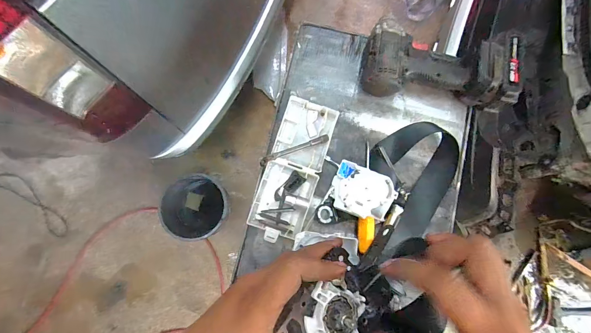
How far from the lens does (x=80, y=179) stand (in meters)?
1.320

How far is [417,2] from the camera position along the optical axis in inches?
60.46

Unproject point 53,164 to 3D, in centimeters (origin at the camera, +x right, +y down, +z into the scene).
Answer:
(-114.0, -1.1, 135.4)

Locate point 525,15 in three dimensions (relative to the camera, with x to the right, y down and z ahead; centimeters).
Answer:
(75.2, -49.5, 94.1)

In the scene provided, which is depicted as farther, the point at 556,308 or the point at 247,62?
the point at 556,308

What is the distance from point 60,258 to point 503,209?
5.796ft

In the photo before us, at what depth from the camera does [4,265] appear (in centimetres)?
122.0

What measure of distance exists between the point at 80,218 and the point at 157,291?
48.2cm

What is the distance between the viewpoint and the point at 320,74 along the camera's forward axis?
0.505 metres

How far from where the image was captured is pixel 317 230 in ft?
1.530

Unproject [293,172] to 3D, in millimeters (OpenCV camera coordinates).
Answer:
(-4, 11, 481)

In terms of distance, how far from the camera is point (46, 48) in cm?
52.4

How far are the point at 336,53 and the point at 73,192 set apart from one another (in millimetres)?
1405

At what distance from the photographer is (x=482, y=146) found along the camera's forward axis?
89.8 cm

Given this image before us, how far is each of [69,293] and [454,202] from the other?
5.434ft

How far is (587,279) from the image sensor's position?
133.2 centimetres

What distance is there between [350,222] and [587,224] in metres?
1.016

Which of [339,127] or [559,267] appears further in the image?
[559,267]

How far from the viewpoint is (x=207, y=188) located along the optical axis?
1.268m

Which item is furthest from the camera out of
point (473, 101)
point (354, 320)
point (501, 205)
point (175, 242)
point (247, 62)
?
point (175, 242)

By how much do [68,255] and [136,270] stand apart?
0.306 meters

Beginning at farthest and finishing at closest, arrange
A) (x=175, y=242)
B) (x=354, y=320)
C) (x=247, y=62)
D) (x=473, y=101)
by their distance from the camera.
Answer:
(x=175, y=242) → (x=247, y=62) → (x=473, y=101) → (x=354, y=320)

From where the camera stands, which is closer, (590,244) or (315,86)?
(315,86)
